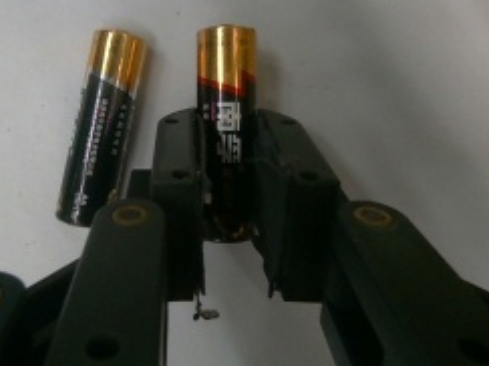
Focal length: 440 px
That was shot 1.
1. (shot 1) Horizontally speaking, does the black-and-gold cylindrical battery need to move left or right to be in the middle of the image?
right
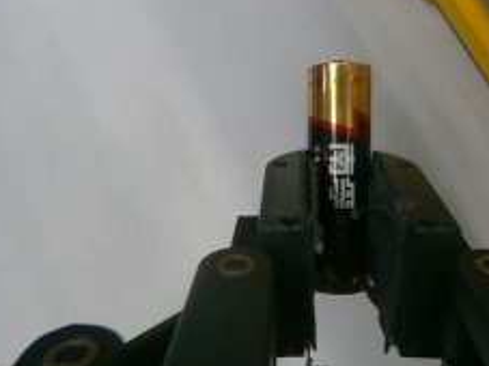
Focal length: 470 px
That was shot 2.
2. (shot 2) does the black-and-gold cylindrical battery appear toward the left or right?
right
